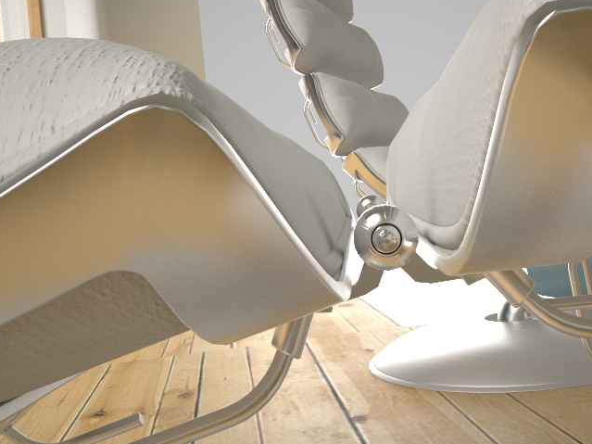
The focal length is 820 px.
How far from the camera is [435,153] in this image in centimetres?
24

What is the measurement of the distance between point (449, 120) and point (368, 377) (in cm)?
126

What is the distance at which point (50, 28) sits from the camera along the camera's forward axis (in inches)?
182

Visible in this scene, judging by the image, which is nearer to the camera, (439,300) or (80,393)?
(80,393)

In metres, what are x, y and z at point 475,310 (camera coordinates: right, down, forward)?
(0.44, 0.22, 1.98)

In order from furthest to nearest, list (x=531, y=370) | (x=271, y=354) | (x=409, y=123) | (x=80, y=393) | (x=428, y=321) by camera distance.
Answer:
(x=428, y=321) > (x=271, y=354) > (x=80, y=393) > (x=531, y=370) > (x=409, y=123)

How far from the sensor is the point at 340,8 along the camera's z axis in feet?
5.67

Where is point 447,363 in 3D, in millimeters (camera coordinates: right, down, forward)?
(244, 229, 1327)

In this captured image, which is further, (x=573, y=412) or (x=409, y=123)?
(x=573, y=412)

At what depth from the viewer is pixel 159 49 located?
22.2ft

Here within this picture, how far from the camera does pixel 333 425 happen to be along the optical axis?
1171 millimetres

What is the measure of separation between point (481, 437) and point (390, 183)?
1.85 feet

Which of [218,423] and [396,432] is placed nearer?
[218,423]

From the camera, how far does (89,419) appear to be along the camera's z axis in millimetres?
1374

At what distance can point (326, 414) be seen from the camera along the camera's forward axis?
1231 mm

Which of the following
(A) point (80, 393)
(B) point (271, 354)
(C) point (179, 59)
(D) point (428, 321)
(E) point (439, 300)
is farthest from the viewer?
(C) point (179, 59)

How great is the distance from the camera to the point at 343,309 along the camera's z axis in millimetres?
2259

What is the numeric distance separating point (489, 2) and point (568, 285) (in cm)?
212

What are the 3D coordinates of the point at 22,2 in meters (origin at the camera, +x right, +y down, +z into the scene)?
(-1.40, -1.13, 4.27)

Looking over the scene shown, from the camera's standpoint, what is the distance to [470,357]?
4.33 ft

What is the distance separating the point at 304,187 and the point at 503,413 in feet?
3.14

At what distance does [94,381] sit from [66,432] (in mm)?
365

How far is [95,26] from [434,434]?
540 centimetres
